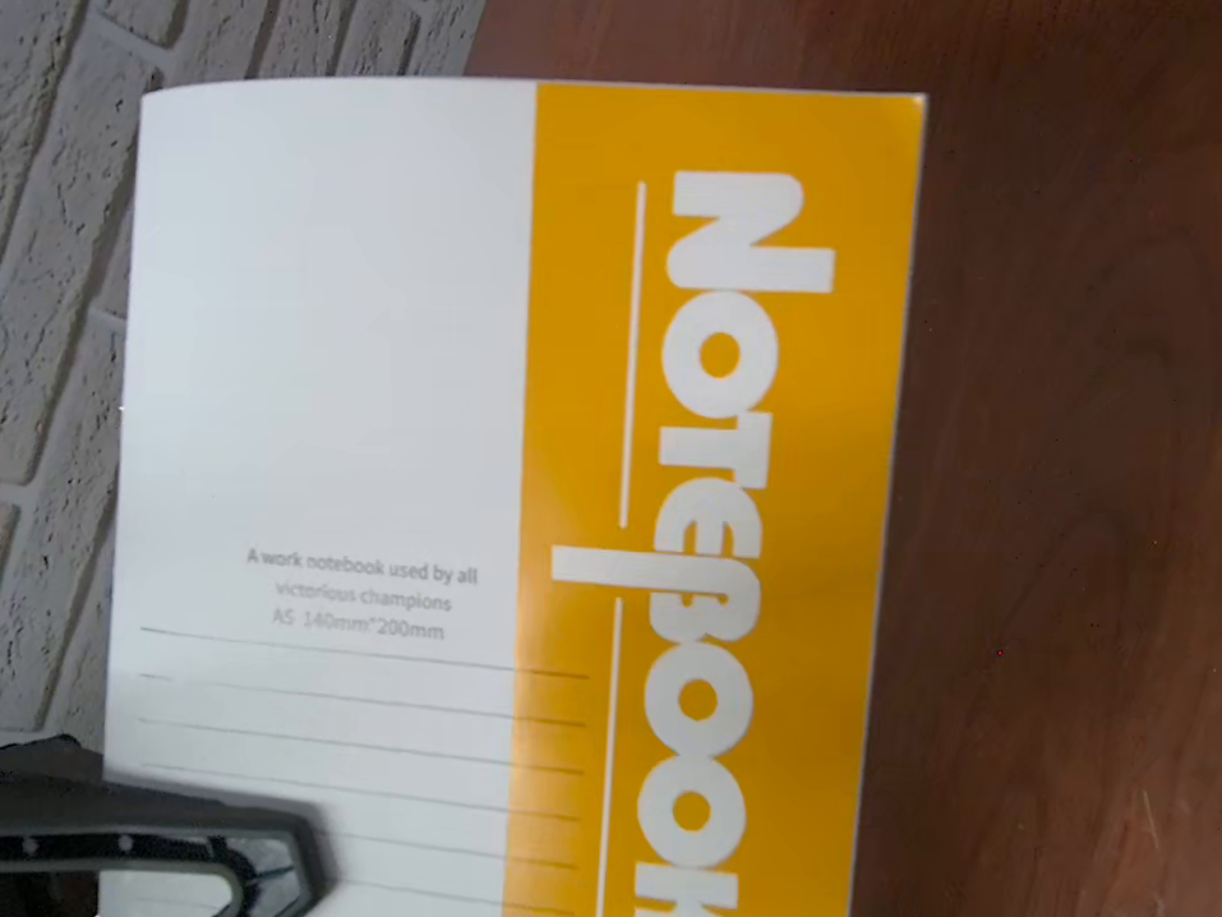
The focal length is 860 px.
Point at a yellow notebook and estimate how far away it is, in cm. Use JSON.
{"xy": [517, 326], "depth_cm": 14.3}
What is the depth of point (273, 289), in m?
0.15
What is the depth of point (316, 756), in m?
0.16
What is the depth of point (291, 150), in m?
0.15
